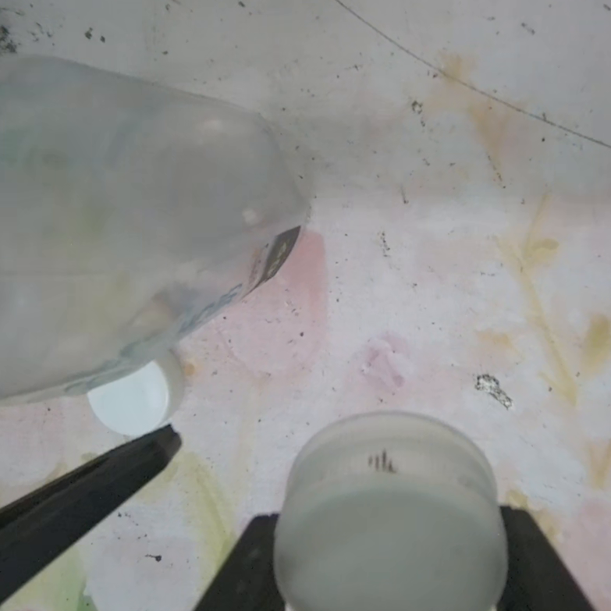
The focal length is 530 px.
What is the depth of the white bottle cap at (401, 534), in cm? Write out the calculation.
Physical span: about 3.6 cm
Edge pixels: (275, 534), (505, 534)
Apparent span = 505 - 275 = 230 px
Depth = focal length * physical span / apparent span = 530 * 3.6 / 230 = 8.3 cm
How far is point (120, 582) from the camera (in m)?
0.256
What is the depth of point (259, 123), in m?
0.221
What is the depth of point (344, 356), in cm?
23.0
